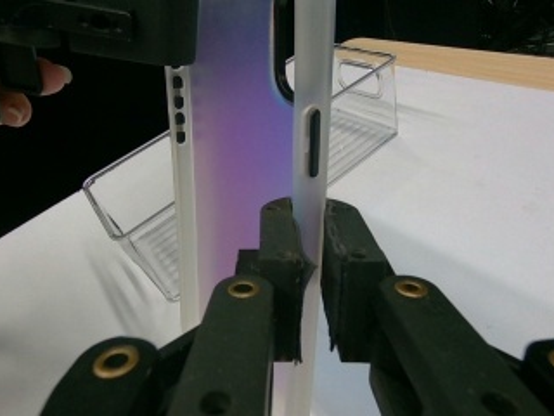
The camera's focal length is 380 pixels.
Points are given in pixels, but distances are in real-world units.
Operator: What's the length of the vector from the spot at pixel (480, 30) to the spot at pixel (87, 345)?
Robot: Roughly 165.9 centimeters
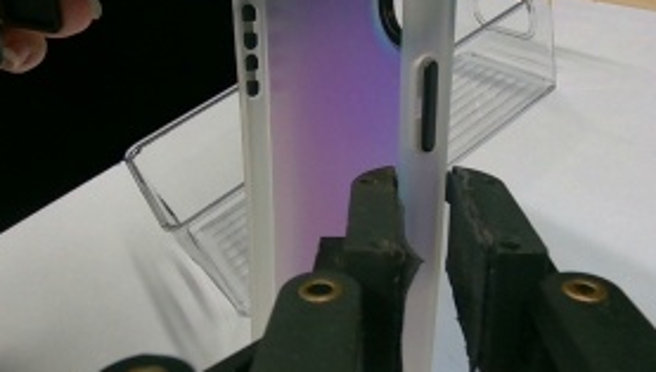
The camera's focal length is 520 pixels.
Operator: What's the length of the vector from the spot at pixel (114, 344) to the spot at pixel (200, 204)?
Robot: Roughly 10.7 centimeters
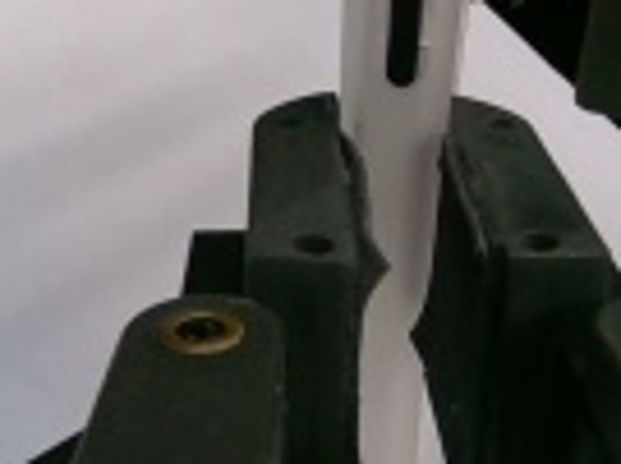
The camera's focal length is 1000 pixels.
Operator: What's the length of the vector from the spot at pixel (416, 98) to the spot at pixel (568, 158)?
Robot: Roughly 42.6 centimeters
